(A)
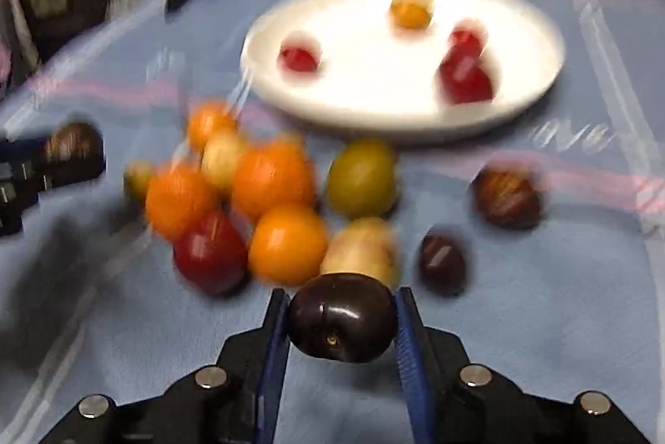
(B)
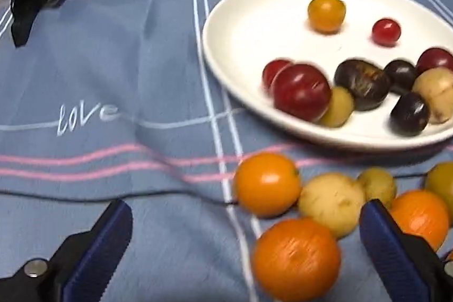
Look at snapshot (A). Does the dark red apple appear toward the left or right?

left

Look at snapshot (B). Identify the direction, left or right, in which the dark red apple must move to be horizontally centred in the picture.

left

